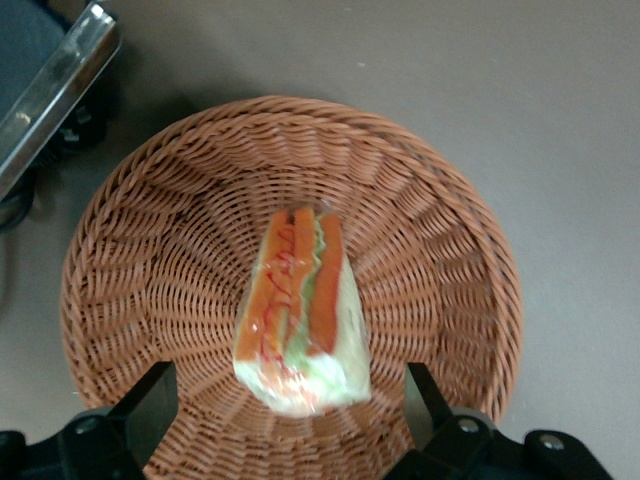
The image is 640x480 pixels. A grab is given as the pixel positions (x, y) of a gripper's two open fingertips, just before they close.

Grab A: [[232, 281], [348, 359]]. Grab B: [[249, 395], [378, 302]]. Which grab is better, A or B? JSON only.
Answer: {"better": "B", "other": "finger_hits_object"}

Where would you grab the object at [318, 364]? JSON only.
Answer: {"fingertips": [[224, 332], [360, 308]]}

